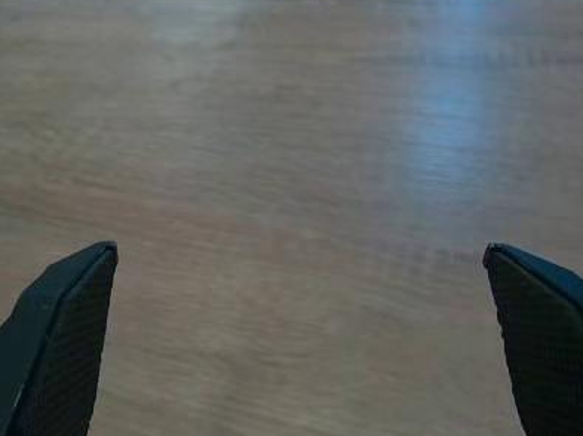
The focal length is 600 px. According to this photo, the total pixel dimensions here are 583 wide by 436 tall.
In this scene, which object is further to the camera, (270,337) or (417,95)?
(417,95)

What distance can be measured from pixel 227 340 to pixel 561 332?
0.16 metres

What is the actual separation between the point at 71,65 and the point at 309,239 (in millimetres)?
255

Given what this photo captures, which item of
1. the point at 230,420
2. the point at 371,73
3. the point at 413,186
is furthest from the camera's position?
the point at 371,73

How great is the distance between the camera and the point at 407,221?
11.08 inches

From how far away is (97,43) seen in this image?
0.46m

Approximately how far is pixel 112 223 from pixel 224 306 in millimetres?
79

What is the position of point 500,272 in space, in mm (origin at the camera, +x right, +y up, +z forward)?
(35, -9, 109)

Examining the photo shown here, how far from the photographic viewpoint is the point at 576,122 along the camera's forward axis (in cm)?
34.1

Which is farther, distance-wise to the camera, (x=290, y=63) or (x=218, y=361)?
(x=290, y=63)

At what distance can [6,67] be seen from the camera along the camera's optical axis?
1.415ft

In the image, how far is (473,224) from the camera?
0.28 metres

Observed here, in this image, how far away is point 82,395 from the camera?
0.09 m

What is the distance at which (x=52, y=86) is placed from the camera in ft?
1.32

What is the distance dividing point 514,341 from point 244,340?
14.0cm

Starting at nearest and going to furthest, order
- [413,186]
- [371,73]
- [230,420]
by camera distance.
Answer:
[230,420]
[413,186]
[371,73]

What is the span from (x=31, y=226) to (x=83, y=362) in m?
0.22

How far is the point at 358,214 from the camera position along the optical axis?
0.29 m

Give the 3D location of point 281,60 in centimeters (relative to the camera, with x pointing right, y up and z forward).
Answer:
(-0.7, 10.9, 41.9)

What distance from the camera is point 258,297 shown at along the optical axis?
24.8 centimetres

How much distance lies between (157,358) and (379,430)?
0.08 metres

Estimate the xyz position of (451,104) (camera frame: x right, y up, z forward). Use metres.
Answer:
(0.091, 0.066, 0.361)

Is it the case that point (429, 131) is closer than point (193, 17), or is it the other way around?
point (429, 131)
